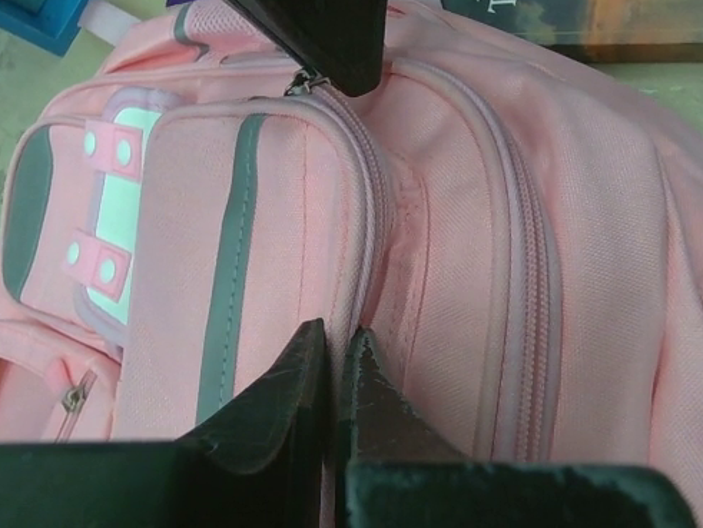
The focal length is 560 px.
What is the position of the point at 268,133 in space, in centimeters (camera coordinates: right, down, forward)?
(-2.4, -3.8, 16.2)

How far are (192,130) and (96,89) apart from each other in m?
0.13

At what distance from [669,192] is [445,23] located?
0.10 meters

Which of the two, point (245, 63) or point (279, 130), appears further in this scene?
point (245, 63)

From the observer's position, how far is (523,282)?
135 mm

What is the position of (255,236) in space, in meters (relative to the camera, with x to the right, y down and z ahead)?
(-0.028, -0.008, 0.162)

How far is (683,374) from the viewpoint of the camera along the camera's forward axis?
13.5cm

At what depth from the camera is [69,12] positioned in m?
0.46

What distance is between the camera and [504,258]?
0.449 ft

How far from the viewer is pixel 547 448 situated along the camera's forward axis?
0.14 metres

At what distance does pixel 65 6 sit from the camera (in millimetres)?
465

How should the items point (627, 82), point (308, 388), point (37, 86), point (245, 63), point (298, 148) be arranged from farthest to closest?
point (37, 86) > point (627, 82) > point (245, 63) > point (298, 148) > point (308, 388)

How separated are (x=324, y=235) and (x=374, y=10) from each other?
65 mm

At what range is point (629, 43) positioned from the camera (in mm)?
236

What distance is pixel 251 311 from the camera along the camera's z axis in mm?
161

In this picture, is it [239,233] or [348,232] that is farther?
[239,233]

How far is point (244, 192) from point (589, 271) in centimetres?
9.9

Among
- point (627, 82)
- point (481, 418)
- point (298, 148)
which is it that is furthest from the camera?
point (627, 82)

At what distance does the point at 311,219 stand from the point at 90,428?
0.18 meters

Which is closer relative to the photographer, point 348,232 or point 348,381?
point 348,381

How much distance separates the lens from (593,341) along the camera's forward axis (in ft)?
0.45

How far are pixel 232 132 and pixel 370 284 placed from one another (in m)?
0.07

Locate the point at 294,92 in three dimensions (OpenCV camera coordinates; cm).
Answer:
(-1.7, -5.0, 16.2)
